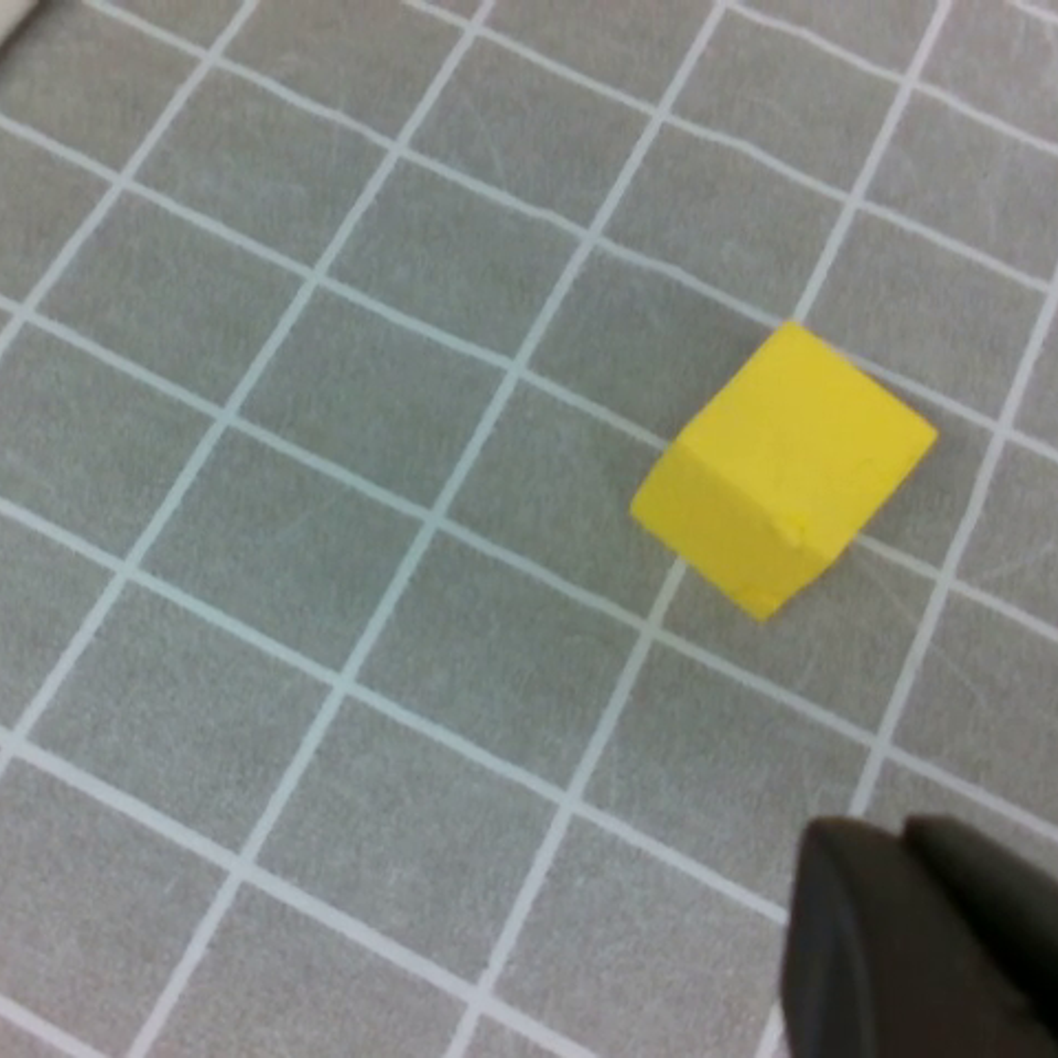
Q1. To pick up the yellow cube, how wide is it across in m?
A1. Around 0.048 metres, I'd say.

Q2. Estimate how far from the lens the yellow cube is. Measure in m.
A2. I'd estimate 0.239 metres.

